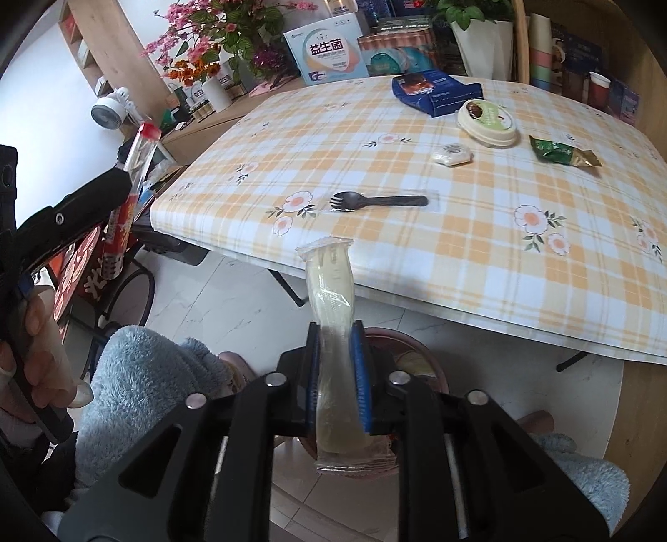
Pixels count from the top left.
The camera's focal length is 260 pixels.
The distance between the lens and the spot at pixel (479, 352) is 57.2 centimeters.
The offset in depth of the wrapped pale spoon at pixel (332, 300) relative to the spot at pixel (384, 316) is -58.5 centimeters.
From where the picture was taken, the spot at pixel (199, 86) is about 112.8 centimeters away.
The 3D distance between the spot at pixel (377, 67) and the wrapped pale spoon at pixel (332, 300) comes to 71.3 centimeters.
